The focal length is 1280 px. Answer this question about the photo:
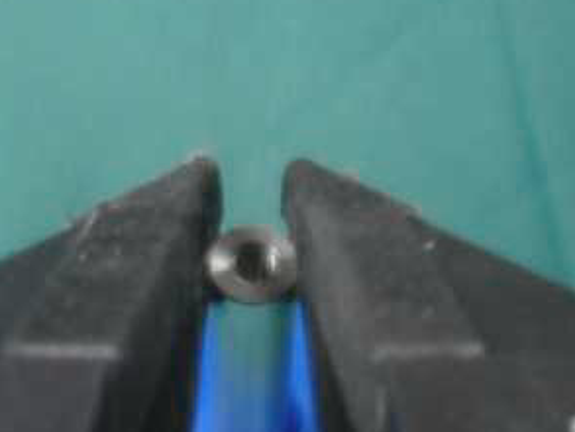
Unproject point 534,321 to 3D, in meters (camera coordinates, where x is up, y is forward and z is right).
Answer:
(-0.008, 0.094, 0.018)

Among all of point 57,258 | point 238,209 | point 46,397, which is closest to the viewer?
point 46,397

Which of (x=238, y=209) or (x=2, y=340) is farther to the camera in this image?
(x=238, y=209)

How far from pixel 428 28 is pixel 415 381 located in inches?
9.17

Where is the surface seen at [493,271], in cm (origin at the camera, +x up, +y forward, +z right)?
(-0.5, 10.5, 1.7)

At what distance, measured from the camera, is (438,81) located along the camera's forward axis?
300mm

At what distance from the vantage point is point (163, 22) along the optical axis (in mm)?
298

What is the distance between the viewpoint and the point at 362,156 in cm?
28.5

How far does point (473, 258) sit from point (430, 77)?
0.195 meters

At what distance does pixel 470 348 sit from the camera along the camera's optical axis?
89 millimetres

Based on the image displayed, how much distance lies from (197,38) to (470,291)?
205mm

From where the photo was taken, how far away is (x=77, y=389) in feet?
0.263

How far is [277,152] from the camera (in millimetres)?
282

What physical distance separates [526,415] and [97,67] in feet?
0.724

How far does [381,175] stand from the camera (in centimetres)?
28.2

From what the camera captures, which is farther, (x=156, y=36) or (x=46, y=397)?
(x=156, y=36)

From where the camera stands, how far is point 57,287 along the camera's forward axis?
10.1 cm
